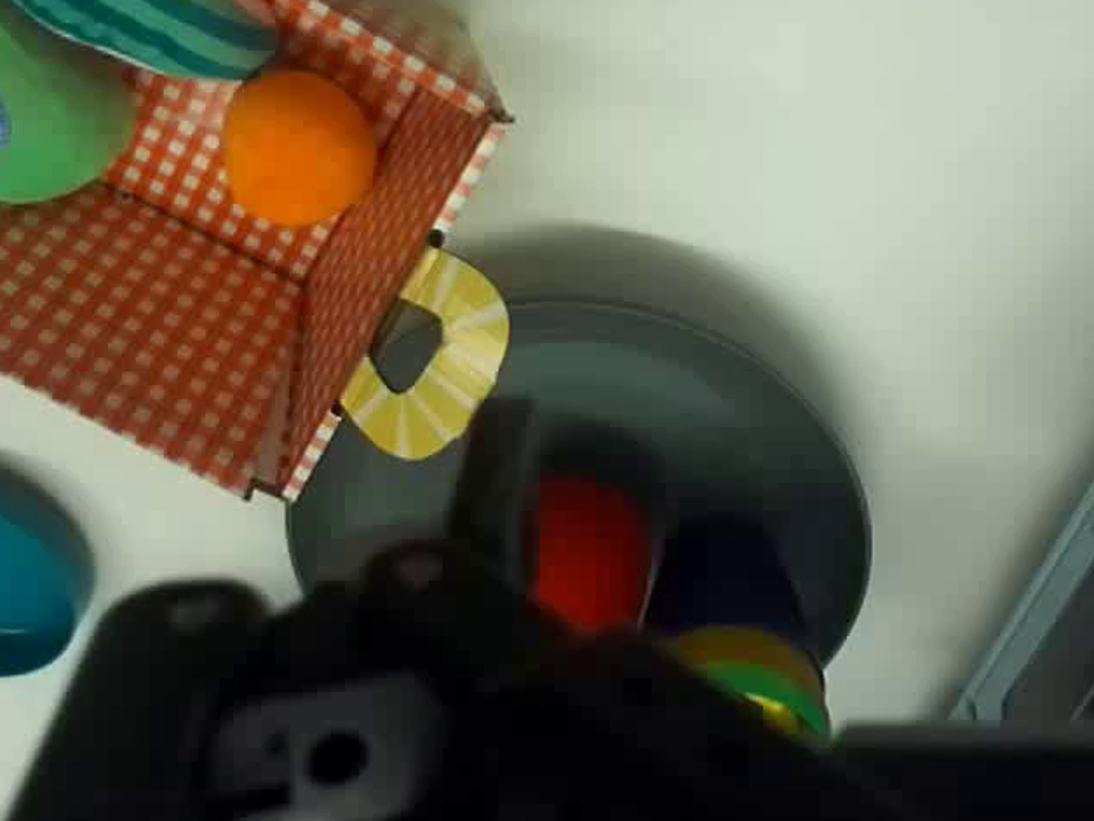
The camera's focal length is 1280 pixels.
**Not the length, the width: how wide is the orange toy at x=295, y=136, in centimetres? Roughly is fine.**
Close to 5 centimetres.

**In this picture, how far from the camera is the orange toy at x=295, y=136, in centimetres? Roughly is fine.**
Looks like 45 centimetres.

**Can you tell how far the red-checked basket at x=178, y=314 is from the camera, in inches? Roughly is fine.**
Estimated at 19 inches.

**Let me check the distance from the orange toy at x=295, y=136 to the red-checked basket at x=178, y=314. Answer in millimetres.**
The distance is about 89 millimetres.

